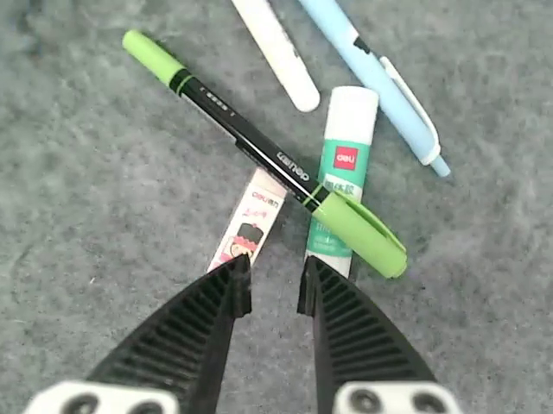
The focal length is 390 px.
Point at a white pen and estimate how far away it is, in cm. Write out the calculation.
Position in the image: (276, 51)
Endpoints: (266, 58), (292, 43)
Apparent size = sqrt((292 - 266)^2 + (58 - 43)^2) = 30 px
True size: about 1.2 cm
Distance from the camera = focal length * true size / apparent size = 390 * 1.2 / 30 = 15.6 cm
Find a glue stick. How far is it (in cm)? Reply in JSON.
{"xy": [341, 163], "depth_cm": 15.8}
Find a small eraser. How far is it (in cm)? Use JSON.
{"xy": [251, 227], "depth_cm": 15.6}
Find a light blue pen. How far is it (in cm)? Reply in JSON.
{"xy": [372, 78], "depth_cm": 16.5}
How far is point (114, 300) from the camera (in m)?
0.166
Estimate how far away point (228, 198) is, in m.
0.168
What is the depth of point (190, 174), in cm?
16.5
